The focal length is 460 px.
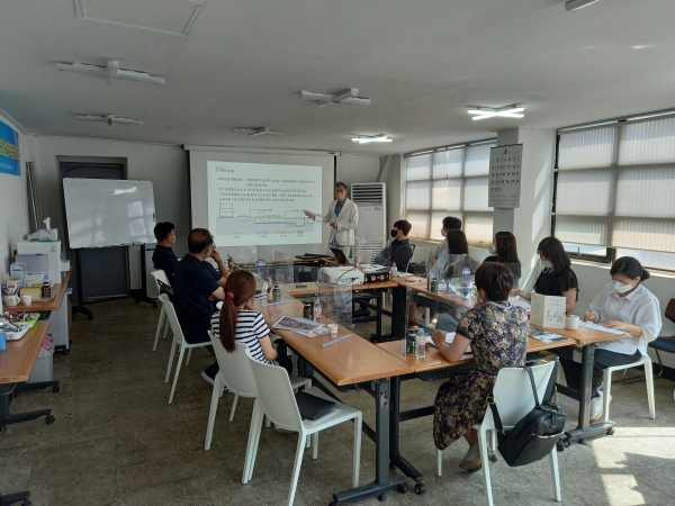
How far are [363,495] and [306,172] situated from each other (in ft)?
20.9

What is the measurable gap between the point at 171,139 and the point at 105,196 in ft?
4.19

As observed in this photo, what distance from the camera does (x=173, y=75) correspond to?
3.35 meters

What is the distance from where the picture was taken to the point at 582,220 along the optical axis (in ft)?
18.1

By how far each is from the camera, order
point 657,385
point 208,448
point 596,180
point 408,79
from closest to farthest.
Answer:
point 208,448
point 408,79
point 657,385
point 596,180

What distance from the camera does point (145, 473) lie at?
263 cm

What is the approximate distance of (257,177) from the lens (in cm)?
777

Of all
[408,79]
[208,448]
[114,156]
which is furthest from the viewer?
[114,156]

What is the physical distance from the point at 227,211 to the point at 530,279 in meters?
4.78

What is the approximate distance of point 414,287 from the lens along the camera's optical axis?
15.8 ft

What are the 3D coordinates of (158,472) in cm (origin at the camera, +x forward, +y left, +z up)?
(264, 103, -126)

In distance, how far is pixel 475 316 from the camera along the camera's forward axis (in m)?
2.37

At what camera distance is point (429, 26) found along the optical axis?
2.38 metres

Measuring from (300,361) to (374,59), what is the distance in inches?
81.8

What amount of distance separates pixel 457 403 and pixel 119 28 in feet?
8.78

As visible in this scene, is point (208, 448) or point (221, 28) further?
point (208, 448)

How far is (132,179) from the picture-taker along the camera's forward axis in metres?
7.25

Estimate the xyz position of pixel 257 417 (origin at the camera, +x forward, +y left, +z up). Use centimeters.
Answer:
(251, 44, -90)

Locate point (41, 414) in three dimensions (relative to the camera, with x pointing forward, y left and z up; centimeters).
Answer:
(320, 206, -112)

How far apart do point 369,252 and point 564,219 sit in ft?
8.35

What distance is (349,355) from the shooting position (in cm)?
253

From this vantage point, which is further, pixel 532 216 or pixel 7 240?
pixel 532 216

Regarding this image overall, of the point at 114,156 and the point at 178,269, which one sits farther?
the point at 114,156
